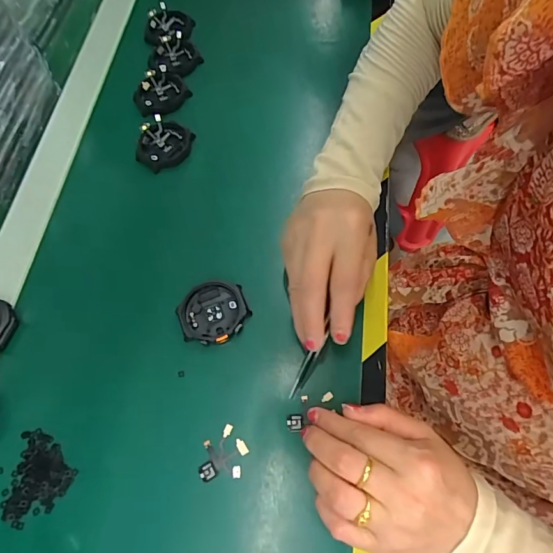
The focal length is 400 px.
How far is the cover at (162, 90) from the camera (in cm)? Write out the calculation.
Endpoints: (133, 93), (192, 93)
Actual size: about 5.8 cm
Apparent size = 192 - 133 = 59 px
Depth = focal length * actual size / apparent size = 400 * 5.8 / 59 = 39.3 cm
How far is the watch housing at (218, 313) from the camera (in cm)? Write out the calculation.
Endpoints: (175, 312), (252, 312)
Actual size: about 6.0 cm
Apparent size = 252 - 175 = 77 px
Depth = focal length * actual size / apparent size = 400 * 6.0 / 77 = 31.2 cm
